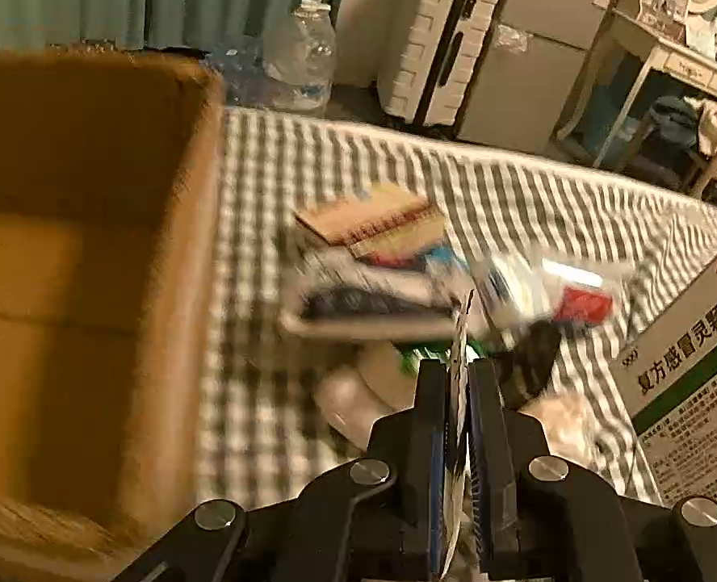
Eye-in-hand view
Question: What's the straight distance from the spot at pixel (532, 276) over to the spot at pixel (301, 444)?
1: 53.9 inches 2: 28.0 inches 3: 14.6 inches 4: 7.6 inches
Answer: 4

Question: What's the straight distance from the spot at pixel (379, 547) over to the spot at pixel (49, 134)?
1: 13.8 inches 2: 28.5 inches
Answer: 1

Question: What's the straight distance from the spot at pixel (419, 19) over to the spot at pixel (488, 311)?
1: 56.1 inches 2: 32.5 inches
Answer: 1

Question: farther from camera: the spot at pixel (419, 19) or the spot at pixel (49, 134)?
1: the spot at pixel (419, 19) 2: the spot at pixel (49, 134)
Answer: 1

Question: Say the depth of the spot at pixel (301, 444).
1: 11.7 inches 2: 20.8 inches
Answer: 1

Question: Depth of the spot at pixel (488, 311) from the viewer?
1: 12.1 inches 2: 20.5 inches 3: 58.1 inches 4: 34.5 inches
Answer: 1

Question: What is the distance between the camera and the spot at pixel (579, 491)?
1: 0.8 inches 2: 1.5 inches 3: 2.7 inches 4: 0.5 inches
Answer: 3

